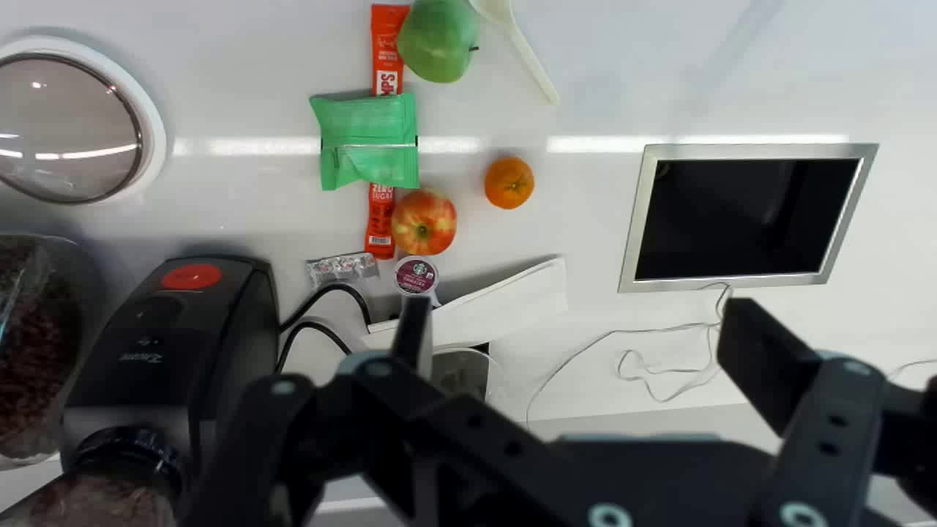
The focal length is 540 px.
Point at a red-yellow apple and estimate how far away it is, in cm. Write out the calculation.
Pixel: (425, 222)
Edge pixels: (424, 189), (424, 255)
Size in the image = 255 - 189 = 66 px
Physical size ≈ 6.6 cm
Depth = focal length · physical size / size in the image = 540 · 6.6 / 66 = 54.0 cm
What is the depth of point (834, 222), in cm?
66.4
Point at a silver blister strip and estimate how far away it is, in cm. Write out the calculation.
Pixel: (342, 268)
Edge pixels: (306, 275), (378, 262)
Size in the image = √((378 - 306)² + (275 - 262)²) = 73 px
Physical size ≈ 7.9 cm
Depth = focal length · physical size / size in the image = 540 · 7.9 / 73 = 58.4 cm
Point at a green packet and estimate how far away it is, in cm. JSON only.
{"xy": [370, 143], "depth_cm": 51.0}
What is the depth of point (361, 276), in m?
0.603
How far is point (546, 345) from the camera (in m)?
0.688
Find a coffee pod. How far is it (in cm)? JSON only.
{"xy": [414, 276], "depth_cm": 56.2}
